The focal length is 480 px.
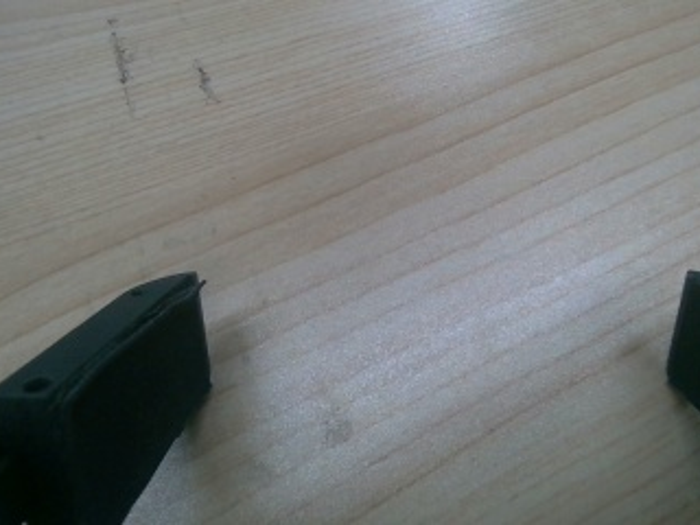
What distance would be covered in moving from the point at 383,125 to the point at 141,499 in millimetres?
99

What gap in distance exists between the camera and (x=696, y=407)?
0.087 m

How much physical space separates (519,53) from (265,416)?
0.118 m

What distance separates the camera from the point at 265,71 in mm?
137

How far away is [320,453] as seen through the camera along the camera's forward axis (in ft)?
0.297

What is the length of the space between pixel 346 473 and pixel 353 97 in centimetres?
9.4

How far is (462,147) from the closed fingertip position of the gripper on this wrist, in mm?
39

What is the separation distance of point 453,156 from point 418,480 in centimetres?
7.6

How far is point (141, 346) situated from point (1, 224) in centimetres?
7.7

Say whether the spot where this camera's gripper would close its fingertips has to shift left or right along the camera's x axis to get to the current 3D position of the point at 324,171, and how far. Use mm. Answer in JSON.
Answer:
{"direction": "left", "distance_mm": 25}

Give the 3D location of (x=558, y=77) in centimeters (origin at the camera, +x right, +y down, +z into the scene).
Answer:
(5.9, -5.2, 12.8)

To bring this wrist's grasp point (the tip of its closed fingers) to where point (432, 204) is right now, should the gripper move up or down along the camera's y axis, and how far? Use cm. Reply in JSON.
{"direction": "up", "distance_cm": 2.1}

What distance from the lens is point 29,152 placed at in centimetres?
13.0

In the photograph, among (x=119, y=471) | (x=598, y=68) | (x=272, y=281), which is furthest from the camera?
(x=598, y=68)

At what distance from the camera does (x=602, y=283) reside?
10.1 centimetres

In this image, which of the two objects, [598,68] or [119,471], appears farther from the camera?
[598,68]

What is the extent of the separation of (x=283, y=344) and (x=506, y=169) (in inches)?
2.69

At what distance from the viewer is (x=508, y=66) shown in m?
0.131

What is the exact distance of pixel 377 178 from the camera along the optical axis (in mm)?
118

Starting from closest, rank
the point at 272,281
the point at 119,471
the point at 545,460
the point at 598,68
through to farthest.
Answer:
the point at 119,471 < the point at 545,460 < the point at 272,281 < the point at 598,68

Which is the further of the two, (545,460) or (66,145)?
(66,145)

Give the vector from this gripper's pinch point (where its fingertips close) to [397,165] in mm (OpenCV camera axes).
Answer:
(-7, -32, 7)

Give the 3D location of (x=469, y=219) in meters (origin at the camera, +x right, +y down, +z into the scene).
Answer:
(0.028, -0.010, 0.110)

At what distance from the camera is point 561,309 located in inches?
3.89

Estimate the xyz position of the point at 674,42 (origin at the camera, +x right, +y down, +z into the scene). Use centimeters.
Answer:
(9.5, -6.5, 13.1)

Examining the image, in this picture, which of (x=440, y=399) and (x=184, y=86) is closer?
(x=440, y=399)

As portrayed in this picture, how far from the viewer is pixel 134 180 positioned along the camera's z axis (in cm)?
12.3
